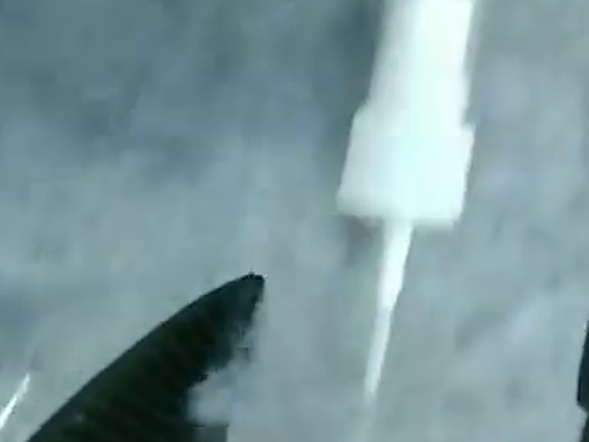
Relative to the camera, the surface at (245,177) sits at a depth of 5.8 inches.
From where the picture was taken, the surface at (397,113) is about 5.6 inches away.
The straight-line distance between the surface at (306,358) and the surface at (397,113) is 2.2 inches.
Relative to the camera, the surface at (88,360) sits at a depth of 6.3 inches.
